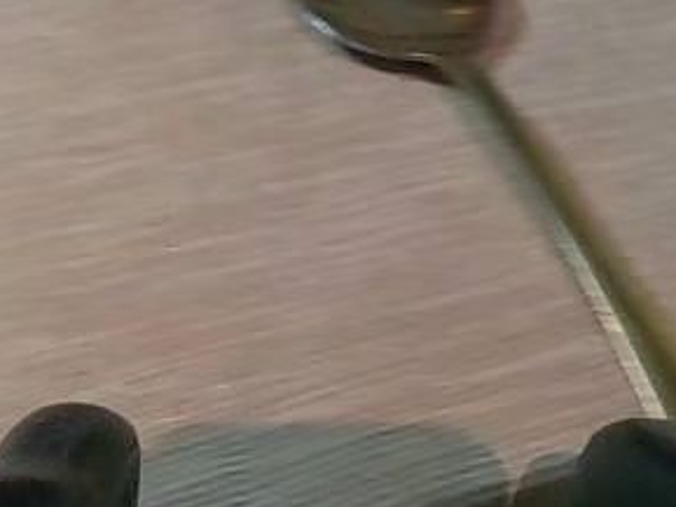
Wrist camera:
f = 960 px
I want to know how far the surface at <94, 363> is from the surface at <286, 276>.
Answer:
3.4 centimetres
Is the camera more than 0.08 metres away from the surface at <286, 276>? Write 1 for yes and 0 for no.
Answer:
1
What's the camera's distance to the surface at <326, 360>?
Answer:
14.2 centimetres
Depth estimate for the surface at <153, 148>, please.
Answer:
17.8 centimetres
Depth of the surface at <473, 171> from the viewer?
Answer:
17.1 centimetres
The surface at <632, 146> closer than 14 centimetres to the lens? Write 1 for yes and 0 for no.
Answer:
0
